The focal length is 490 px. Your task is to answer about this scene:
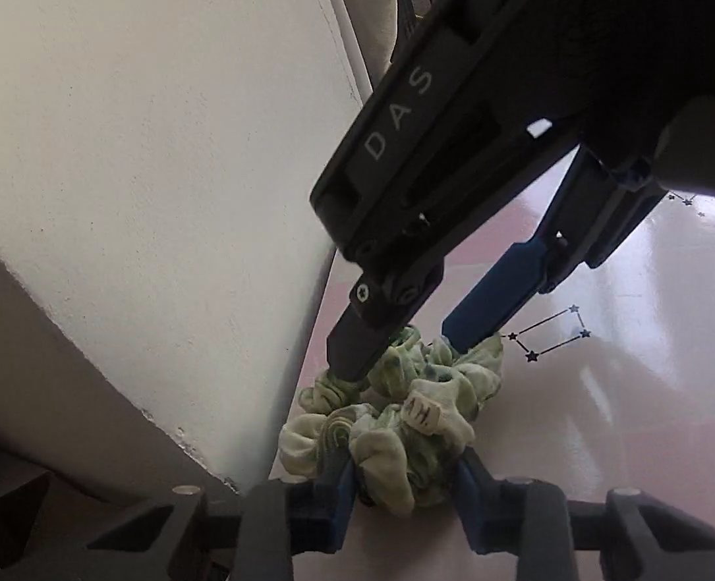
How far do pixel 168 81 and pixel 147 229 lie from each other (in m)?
0.06

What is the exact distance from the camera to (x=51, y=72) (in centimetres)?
12.0

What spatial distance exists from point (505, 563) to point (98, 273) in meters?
0.17

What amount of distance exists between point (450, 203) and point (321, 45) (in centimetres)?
23.9

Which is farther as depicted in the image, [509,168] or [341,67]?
[341,67]

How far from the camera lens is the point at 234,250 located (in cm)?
21.2

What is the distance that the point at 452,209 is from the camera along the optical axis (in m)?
0.12

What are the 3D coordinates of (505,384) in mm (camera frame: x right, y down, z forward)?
(61, 38, 195)

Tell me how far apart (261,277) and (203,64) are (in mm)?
103

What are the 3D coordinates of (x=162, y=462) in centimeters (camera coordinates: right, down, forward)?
(-8.7, 7.3, 19.4)

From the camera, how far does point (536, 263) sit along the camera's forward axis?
174 mm

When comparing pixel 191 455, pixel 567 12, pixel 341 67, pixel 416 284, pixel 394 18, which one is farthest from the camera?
pixel 394 18

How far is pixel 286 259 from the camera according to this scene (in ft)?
0.83

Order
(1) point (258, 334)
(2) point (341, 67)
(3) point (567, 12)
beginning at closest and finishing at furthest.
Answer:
(3) point (567, 12) → (1) point (258, 334) → (2) point (341, 67)

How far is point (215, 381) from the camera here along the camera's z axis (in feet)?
0.64

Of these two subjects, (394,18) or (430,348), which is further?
(394,18)

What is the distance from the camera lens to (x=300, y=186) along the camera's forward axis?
271mm

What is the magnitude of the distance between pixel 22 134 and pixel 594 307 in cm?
23.4

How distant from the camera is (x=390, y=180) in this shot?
9.7 centimetres

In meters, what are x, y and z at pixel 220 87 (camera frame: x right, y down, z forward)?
(-0.063, -0.092, 0.203)

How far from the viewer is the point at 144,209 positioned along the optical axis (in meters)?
0.16

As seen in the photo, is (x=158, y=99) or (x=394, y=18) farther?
(x=394, y=18)
